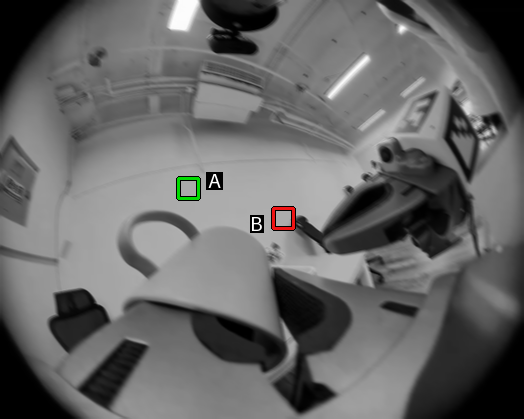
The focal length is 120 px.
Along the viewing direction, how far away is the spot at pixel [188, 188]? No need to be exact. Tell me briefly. Maybe 1.1 m.
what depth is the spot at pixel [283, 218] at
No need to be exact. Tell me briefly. Close to 1.6 m.
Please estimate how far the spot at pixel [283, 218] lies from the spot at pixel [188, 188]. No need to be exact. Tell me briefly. Somewhere around 1.2 m.
